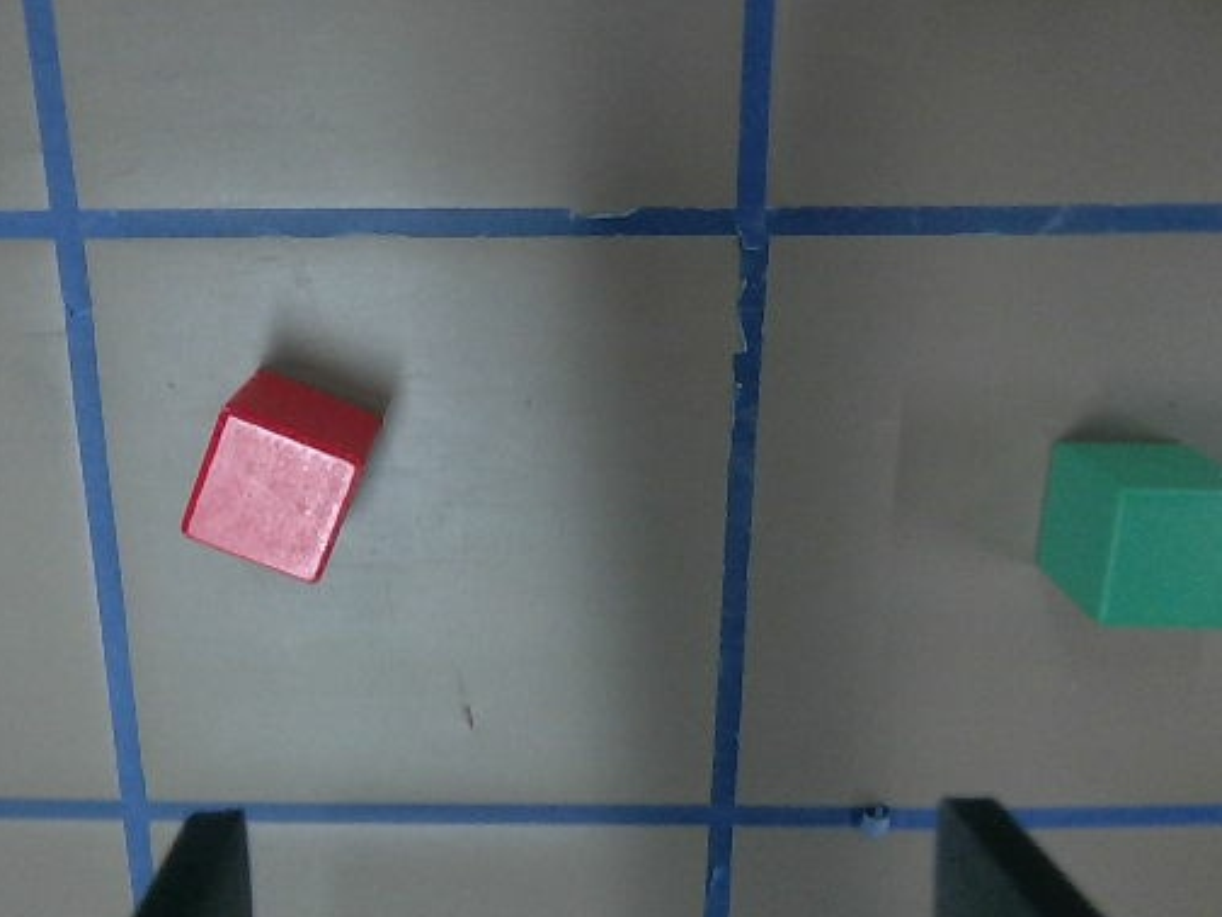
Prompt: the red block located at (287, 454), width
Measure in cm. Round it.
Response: 5

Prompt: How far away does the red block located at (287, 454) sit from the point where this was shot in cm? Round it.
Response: 38

